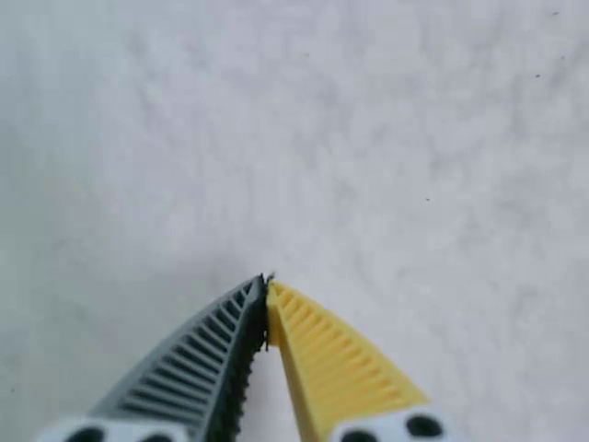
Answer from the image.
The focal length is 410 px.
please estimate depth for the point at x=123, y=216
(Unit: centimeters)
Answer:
About 14.8 cm.
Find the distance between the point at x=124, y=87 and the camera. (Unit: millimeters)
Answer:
About 156 mm.
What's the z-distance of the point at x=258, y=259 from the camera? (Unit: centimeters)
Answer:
About 14.2 cm.
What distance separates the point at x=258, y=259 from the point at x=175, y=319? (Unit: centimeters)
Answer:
About 3.5 cm.
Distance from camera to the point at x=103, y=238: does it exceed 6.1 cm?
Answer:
Yes.
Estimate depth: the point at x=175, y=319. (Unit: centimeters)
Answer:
About 14.1 cm.
